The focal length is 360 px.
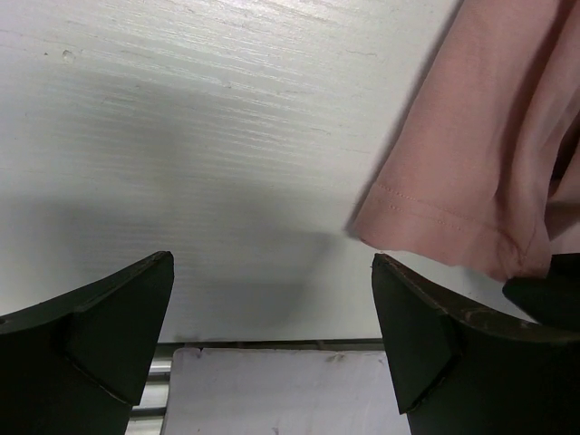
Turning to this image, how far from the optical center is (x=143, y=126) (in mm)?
136

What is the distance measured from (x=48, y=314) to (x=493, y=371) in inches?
3.70

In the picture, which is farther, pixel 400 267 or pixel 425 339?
pixel 400 267

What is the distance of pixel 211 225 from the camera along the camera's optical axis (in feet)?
0.529

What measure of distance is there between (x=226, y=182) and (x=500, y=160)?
0.442 feet

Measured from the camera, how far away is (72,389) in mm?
81

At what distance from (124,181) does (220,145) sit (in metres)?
0.042

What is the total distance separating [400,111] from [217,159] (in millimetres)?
83

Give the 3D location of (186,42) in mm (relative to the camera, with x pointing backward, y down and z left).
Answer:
(-127, -64, 35)

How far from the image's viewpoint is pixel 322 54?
0.457 ft

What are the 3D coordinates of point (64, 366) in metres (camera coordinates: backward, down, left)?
(-0.078, 0.032, 0.049)

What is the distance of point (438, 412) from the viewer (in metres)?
0.085

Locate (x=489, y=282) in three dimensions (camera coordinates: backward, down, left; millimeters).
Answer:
(-223, 39, -131)

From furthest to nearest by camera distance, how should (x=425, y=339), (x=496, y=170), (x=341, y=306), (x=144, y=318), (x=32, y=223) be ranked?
(x=341, y=306) → (x=496, y=170) → (x=32, y=223) → (x=144, y=318) → (x=425, y=339)

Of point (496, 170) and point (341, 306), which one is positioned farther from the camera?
point (341, 306)

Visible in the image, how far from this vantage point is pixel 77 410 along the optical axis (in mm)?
84

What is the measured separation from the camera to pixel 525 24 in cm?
15.2

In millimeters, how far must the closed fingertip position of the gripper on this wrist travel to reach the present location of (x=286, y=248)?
28

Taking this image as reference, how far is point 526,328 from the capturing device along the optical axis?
0.236ft

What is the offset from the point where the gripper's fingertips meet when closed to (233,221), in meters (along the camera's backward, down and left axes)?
(-0.013, -0.016, 0.017)

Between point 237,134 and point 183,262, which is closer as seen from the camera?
point 237,134

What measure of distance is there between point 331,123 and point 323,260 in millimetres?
70

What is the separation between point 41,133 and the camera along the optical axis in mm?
129

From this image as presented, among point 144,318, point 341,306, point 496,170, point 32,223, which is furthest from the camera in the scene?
point 341,306

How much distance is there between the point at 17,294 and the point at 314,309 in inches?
5.59

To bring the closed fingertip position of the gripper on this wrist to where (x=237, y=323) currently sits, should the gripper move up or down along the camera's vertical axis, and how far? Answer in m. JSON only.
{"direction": "down", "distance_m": 0.038}

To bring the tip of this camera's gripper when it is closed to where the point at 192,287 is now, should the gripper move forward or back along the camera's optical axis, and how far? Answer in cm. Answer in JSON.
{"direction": "forward", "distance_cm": 2.5}
